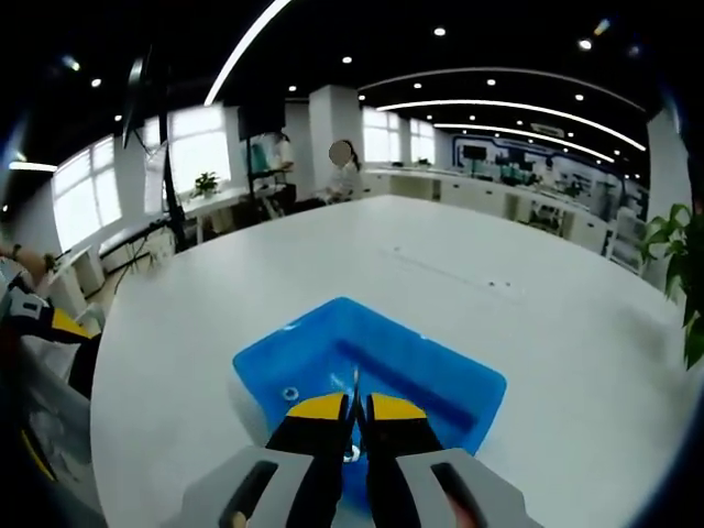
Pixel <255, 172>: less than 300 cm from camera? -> yes
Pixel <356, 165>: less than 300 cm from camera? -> yes
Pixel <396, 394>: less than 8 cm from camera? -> no
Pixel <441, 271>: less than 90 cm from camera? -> yes
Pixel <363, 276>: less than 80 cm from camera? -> yes
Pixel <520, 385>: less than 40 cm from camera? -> yes
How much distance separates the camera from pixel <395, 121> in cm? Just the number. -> 480.7
